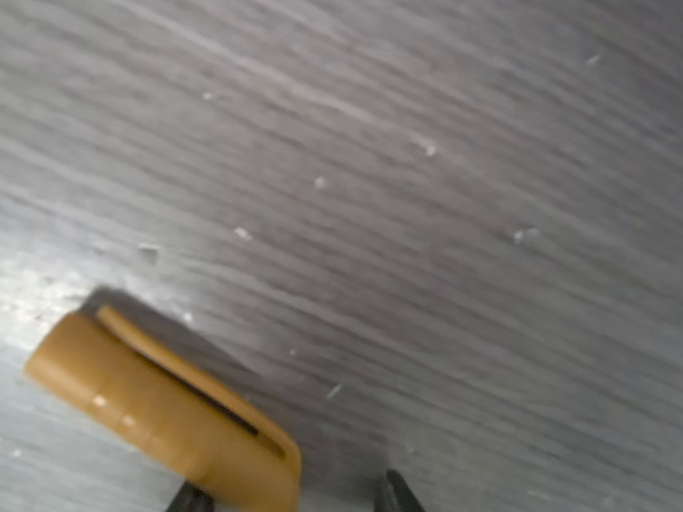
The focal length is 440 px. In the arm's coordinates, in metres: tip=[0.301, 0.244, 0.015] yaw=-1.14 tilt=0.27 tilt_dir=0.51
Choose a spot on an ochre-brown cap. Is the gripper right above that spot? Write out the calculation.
Ochre-brown cap: at (168, 409)
Going straight down, the gripper lands at: (292, 493)
Offset right in the image ~ -0.024 m
Offset up in the image ~ 0.022 m
Image right, in the arm's axes = (cos(yaw), sin(yaw)) = (cos(-1.14), sin(-1.14)) = (0.418, -0.909)
Image up, in the arm's axes = (-sin(yaw), cos(yaw)) = (0.909, 0.418)
Move = offset right * image right + offset up * image up = -0.024 * (0.418, -0.909) + 0.022 * (0.909, 0.418) = (0.010, 0.031) m
Target = tip + move = (0.301, 0.244) + (0.010, 0.031) = (0.311, 0.275) m
Length of the move = sqrt(0.010**2 + 0.031**2) = 0.033 m
Lined up (within 0.02 m)? 0.033 >= 0.02, so no
